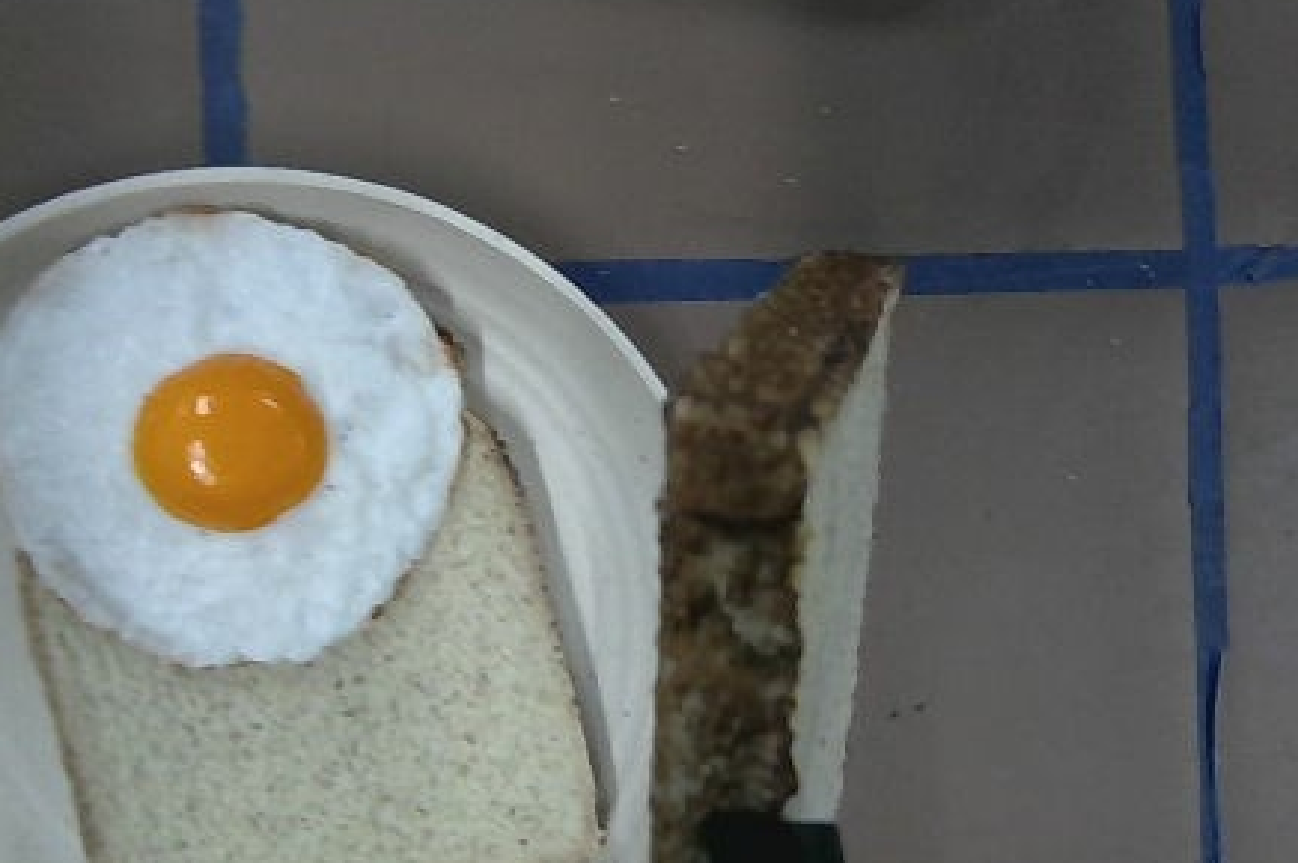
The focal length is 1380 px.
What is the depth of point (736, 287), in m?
0.33
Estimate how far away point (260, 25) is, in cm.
30.0
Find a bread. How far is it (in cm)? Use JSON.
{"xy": [263, 807], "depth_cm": 28.3}
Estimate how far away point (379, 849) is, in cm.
28.9
